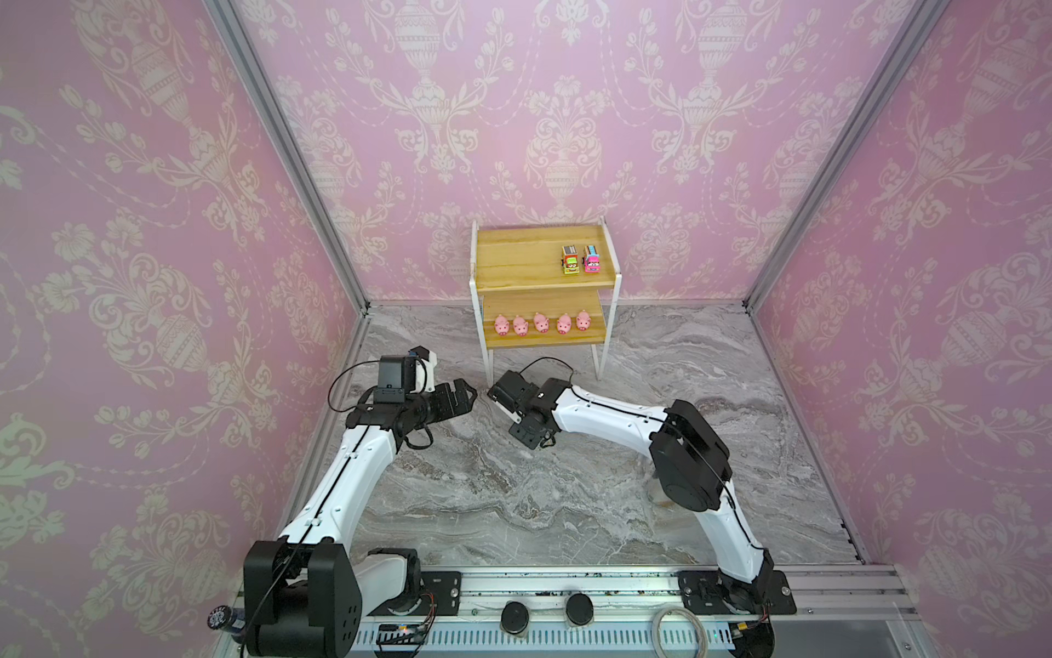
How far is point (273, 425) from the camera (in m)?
0.866
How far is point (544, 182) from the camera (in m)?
0.975
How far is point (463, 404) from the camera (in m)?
0.760
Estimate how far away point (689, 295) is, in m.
1.264
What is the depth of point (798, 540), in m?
0.818
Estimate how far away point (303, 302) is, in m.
0.978
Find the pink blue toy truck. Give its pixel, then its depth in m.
(591, 261), 0.811 m
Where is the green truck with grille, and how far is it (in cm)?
(570, 260), 81.0 cm
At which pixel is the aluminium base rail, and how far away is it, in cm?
(400, 594), 64.0 cm
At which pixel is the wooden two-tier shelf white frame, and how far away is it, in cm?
(540, 284), 81.2 cm
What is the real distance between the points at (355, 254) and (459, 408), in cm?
64.1
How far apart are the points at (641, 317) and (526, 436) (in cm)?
56.8
